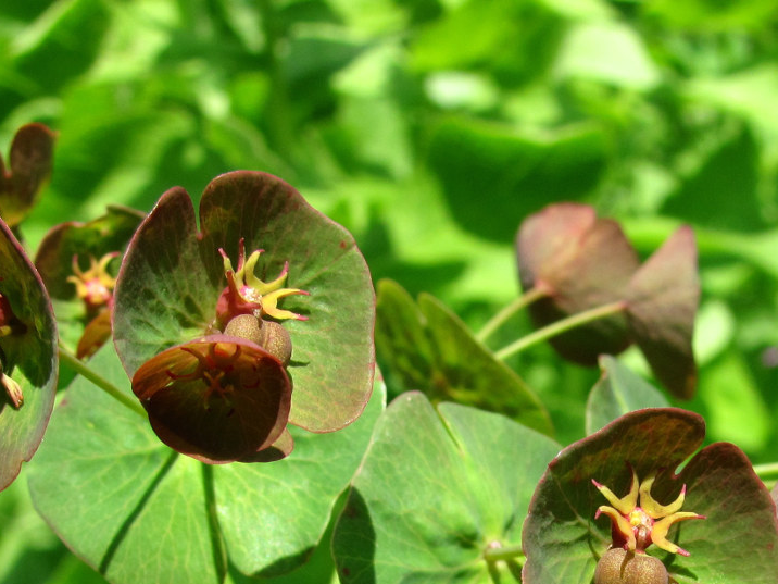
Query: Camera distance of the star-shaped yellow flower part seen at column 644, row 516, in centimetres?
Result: ~9.7 cm
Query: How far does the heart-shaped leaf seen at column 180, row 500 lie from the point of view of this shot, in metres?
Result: ~0.110 m
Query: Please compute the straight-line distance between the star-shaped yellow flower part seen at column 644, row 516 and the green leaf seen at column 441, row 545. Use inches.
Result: ~0.7 in
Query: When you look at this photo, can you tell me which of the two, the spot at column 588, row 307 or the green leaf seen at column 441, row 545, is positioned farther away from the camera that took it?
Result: The spot at column 588, row 307
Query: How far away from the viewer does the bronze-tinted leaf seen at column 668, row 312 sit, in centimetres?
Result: ~12.3 cm
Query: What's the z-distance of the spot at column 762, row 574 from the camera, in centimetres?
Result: ~9.5 cm
